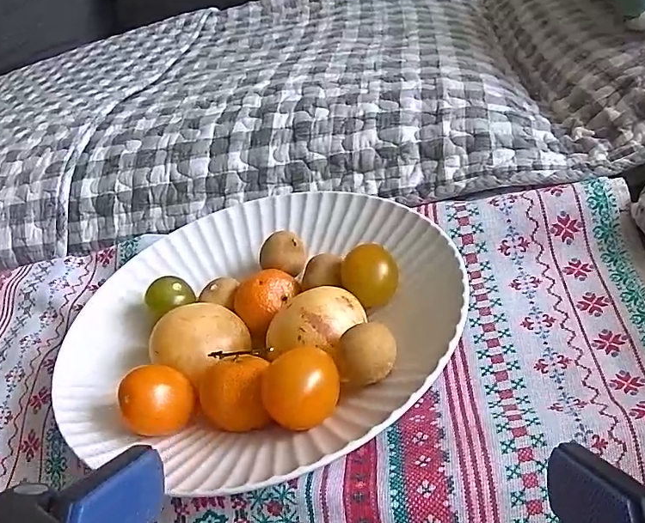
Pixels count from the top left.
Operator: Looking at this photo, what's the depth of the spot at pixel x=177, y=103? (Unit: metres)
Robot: Around 0.525 metres
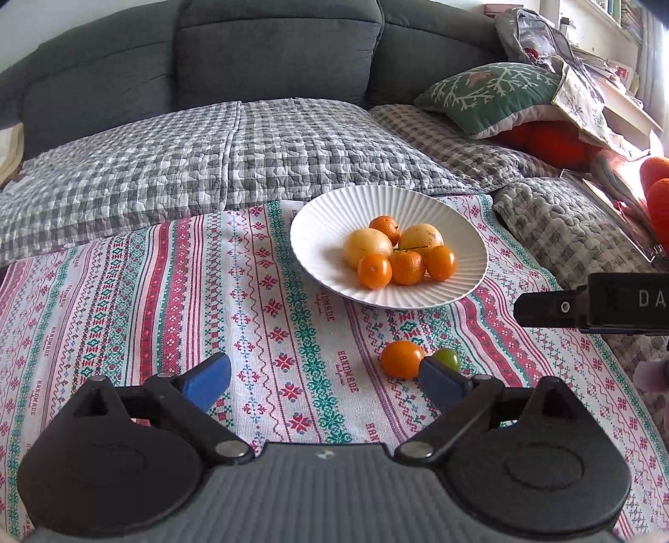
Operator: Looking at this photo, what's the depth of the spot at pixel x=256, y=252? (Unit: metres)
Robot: Around 0.343 metres
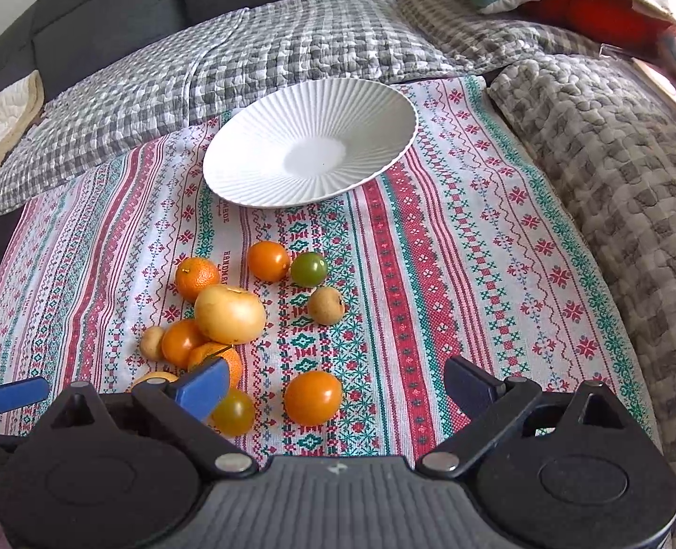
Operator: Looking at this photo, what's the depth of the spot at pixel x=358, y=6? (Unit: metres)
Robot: Around 0.550 metres
